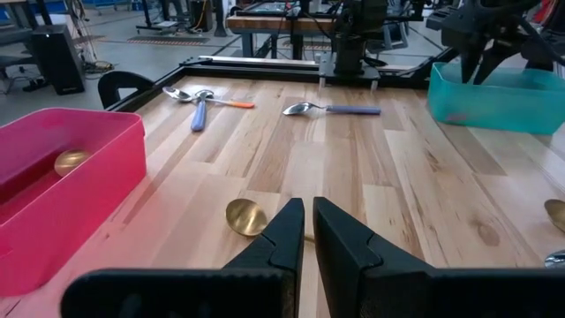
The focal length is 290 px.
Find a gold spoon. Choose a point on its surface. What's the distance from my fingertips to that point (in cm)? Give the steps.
Where the fingertips would meet: pixel (311, 211), depth ≈ 11.0 cm
Gold spoon: pixel (245, 217), depth ≈ 25.9 cm
Forward = object depth - fingertip depth = 25.9 - 11.0 = 14.9 cm
Right of the fingertips ≈ -4.5 cm
Down from the fingertips ≈ 3.2 cm
Total distance = sqrt(forward^2 + right^2 + down^2) = sqrt(14.9^2 + (-4.5)^2 + 3.2^2) = 15.9 cm
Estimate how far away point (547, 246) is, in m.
0.246
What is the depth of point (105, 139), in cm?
31.9
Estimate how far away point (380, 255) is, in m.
0.063
